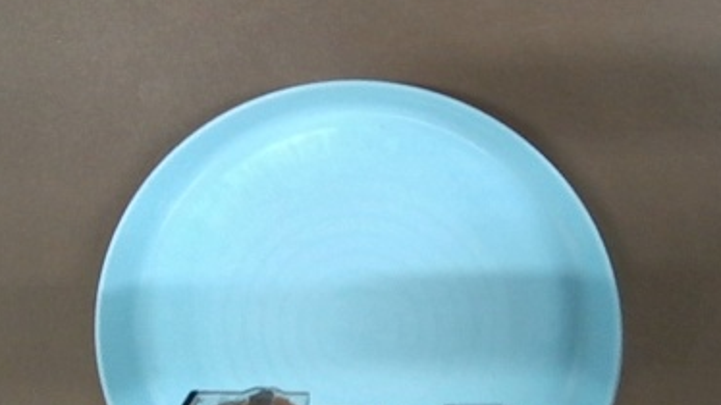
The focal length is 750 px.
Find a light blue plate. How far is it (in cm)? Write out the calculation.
Position in the image: (361, 243)
Opposite edges: (109, 253), (613, 284)
Size in pixels = sqrt((613 - 109)^2 + (284 - 253)^2) = 505 px
True size: about 17.6 cm
Distance = focal length * true size / size in pixels = 750 * 17.6 / 505 = 26.1 cm
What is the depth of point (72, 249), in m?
0.28
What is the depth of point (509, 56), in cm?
26.3
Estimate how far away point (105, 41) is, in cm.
26.4
